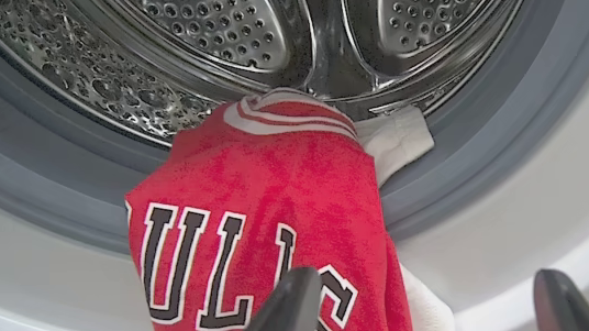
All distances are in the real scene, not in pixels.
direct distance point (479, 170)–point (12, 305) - 253 mm
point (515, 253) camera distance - 267 mm
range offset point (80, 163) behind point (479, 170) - 41 mm
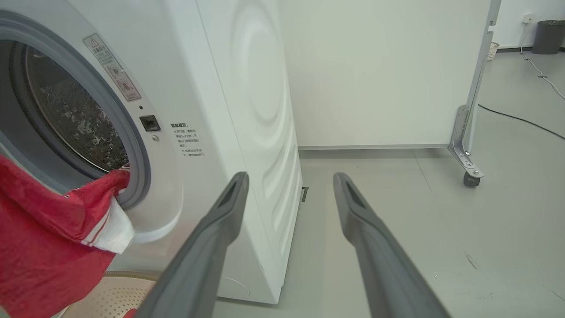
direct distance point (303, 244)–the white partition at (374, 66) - 657 mm
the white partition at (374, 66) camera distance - 748 mm
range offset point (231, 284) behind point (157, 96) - 243 mm
